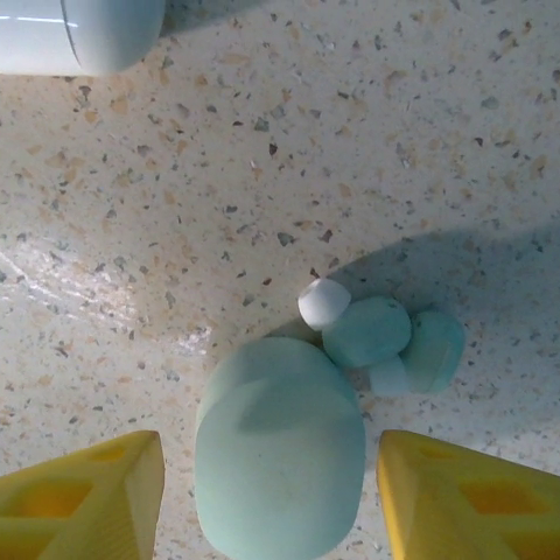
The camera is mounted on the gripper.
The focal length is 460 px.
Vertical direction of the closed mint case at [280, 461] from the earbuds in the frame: down
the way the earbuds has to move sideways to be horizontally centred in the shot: left.
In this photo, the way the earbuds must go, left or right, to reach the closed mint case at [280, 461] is left.
